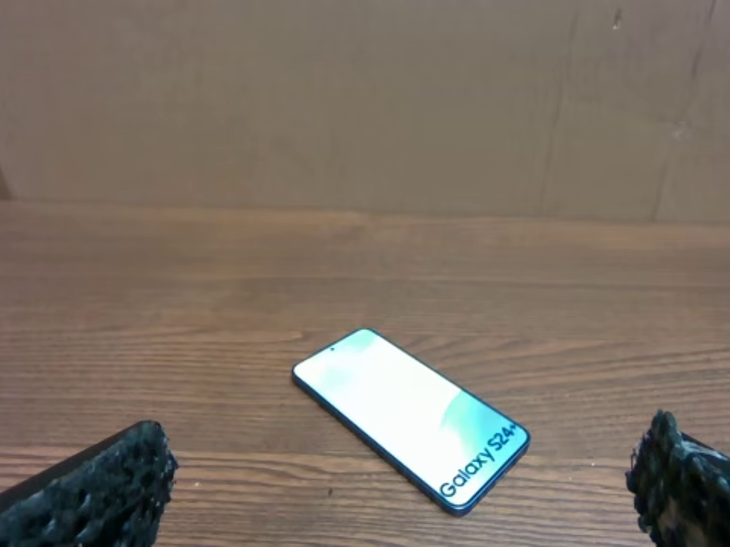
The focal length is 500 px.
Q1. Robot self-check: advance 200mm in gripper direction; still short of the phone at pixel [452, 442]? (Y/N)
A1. N

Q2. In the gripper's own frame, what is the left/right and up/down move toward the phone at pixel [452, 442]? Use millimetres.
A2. It's 25mm to the right and 150mm down.

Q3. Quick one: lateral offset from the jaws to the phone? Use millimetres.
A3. Probably 25mm to the right.

